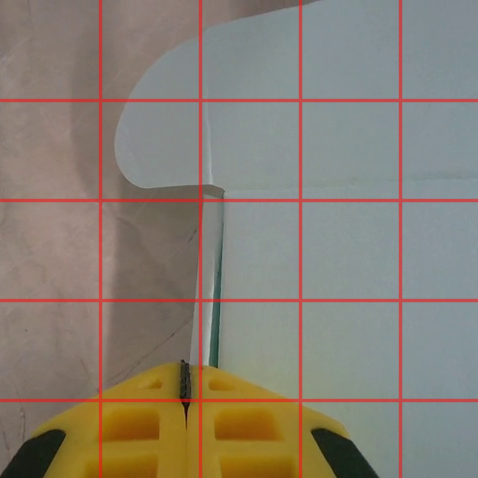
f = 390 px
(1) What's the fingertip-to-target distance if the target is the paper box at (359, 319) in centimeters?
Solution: 4.2 centimeters
